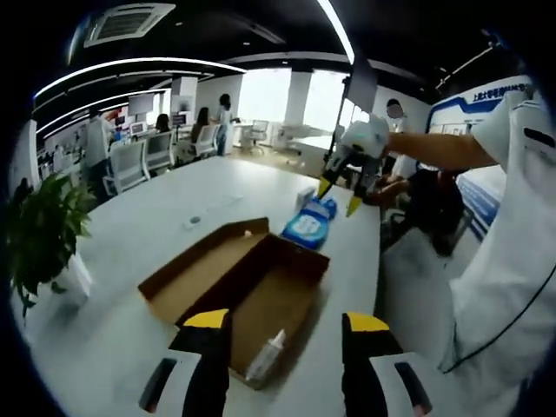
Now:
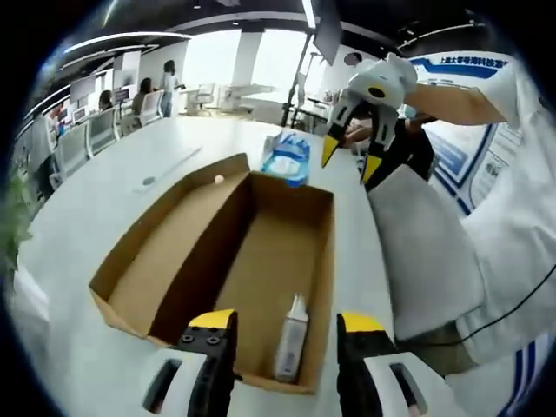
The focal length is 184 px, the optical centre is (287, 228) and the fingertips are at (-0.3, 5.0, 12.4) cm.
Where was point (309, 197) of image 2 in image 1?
[311, 261]
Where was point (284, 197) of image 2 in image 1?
[292, 258]
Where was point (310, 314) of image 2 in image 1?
[286, 346]
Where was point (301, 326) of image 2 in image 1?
[275, 351]
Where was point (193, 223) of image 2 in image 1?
[220, 267]
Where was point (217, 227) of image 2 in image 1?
[236, 272]
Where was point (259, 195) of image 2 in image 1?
[274, 252]
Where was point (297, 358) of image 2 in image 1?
[264, 370]
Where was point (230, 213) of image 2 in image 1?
[248, 264]
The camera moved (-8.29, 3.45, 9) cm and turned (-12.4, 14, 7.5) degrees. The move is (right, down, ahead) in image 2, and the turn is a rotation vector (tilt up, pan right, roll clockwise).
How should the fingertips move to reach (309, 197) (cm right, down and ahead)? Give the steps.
Match in image 1: (311, 261)
Lens distortion: small
Corrected for the turn = (311, 261) rotated by (12.4, -14, -7.5) degrees = (267, 220)
Parallax in x = 267 - 309 = -42 px
Pixels from centre = 267 - 287 = -20 px
Depth = (focal length × move right - pixels from centre × move ahead) / parallax = (184 × (-8.29) - (-20) × 9) / (-42) = (-1525.36 - (-180)) / (-42) = -1345.36 / (-42) = 32.0 cm
Right of the camera ≈ 4.0 cm
Down from the camera ≈ -5.4 cm
From the fingertips = (right, down, depth) - fingertips = (4.0, -5.4, 32.0) - (-0.3, 5.0, 12.4) = (4.3, -10.4, 19.6) cm
Between the fingers? no
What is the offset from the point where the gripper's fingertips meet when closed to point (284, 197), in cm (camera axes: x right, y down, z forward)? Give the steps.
Match in image 1: (292, 258)
Lens distortion: small
Corrected for the turn = (292, 258) rotated by (12.4, -14, -7.5) degrees = (248, 220)
Parallax in x = 248 - 284 = -36 px
Pixels from centre = 248 - 287 = -39 px
Depth = (focal length × move right - pixels from centre × move ahead) / parallax = (184 × (-8.29) - (-39) × 9) / (-36) = (-1525.36 - (-351)) / (-36) = -1174.36 / (-36) = 32.6 cm
Right of the camera = (x - centre x) × depth / focal length = (284 - 287) × 32.6 / 184 = -0.5 cm
Down from the camera = (y - centre y) × depth / focal length = (197 - 228) × 32.6 / 184 = -5.5 cm
From the fingertips = (right, down, depth) - fingertips = (-0.5, -5.5, 32.6) - (-0.3, 5.0, 12.4) = (-0.2, -10.5, 20.2) cm
Between the fingers? no
